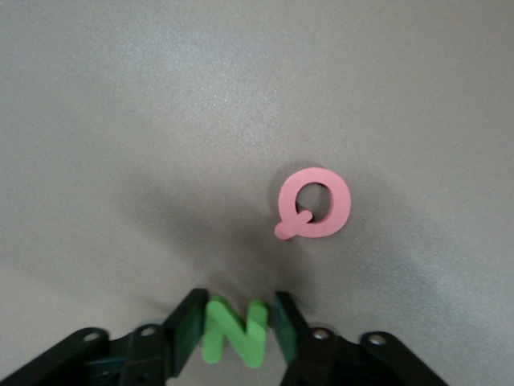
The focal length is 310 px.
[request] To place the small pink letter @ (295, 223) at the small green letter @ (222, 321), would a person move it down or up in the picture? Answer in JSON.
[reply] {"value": "down"}
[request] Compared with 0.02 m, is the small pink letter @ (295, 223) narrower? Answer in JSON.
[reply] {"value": false}
